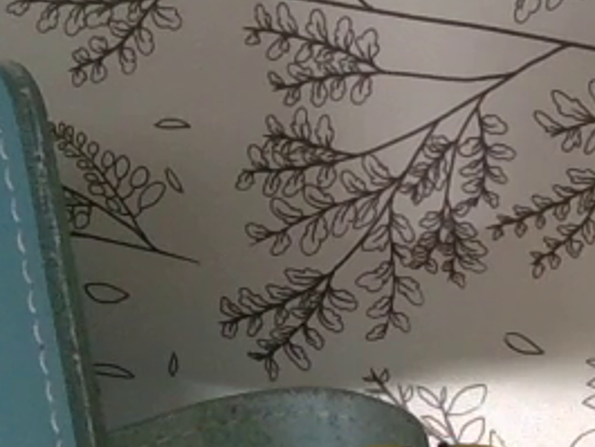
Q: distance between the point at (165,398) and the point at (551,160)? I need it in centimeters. 6.7cm
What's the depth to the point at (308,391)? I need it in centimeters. 12.7cm
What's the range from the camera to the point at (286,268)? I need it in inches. 5.0in
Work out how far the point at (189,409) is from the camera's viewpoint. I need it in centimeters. 13.1cm
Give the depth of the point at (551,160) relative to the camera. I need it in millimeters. 116mm
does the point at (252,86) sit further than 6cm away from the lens Yes
